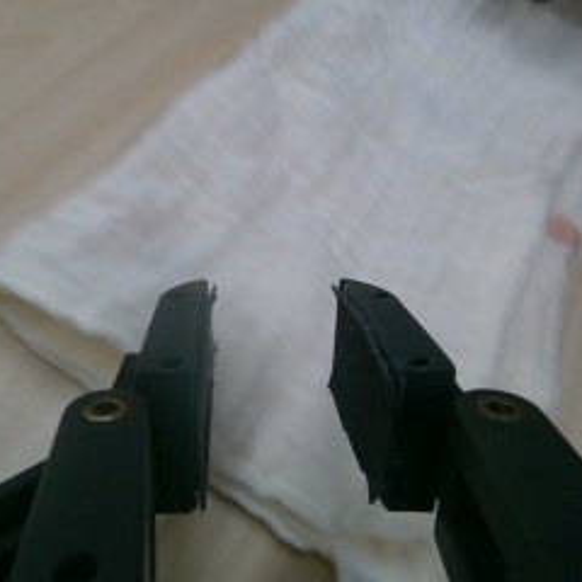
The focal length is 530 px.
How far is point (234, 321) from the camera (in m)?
0.140
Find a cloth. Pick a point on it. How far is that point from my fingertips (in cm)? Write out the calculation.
Where the fingertips would meet: pixel (268, 326), depth ~ 11.4 cm
Cloth: pixel (379, 156), depth ~ 19.4 cm
Forward = object depth - fingertip depth = 19.4 - 11.4 = 8.0 cm
Right of the fingertips ~ 4.8 cm
Down from the fingertips ~ -5.7 cm
Distance = sqrt(forward**2 + right**2 + down**2) = sqrt(8.0**2 + 4.8**2 + (-5.7)**2) = 10.9 cm
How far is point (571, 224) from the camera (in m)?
0.200
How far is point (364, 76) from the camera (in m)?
0.217
